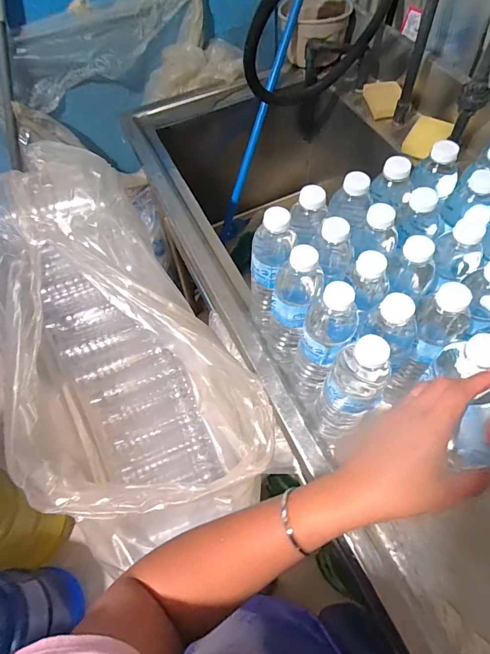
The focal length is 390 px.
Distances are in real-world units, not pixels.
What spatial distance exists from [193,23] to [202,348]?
894mm

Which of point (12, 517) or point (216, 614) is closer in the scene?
point (216, 614)

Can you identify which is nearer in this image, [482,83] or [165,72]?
[482,83]

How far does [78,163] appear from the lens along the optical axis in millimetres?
592

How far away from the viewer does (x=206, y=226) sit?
72.9 cm

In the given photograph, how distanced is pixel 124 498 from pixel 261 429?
8.66 inches

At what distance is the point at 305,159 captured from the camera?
3.768 feet

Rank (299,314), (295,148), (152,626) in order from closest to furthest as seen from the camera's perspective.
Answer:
(152,626) → (299,314) → (295,148)

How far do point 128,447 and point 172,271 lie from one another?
2.483ft

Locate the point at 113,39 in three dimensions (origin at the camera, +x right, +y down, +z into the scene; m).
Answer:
(-0.326, -0.710, 0.966)

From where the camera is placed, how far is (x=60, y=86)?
1.002m

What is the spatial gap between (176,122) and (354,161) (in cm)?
46.5

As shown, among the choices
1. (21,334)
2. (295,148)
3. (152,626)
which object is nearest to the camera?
(152,626)

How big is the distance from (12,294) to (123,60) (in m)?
0.781

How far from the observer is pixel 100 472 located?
2.244 ft

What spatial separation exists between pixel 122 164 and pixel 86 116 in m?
0.155

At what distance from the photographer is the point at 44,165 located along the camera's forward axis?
60.2 centimetres

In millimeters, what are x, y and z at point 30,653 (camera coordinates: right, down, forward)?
(-140, 213, 255)

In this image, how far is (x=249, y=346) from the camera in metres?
0.601

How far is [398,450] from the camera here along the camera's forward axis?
314 millimetres

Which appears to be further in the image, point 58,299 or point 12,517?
point 12,517

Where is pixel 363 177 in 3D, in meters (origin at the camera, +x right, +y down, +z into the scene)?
(0.147, -0.185, 0.486)

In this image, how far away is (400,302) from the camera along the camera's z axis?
395 millimetres
